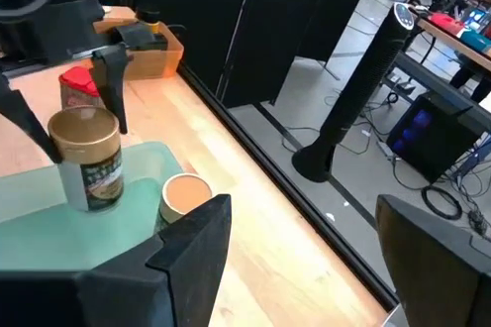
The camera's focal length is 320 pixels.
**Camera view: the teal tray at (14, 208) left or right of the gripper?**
left

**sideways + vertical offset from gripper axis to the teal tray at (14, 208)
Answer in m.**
left: 0.309 meters, down: 0.136 meters

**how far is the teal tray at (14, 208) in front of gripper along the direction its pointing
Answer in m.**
around 0.222 meters

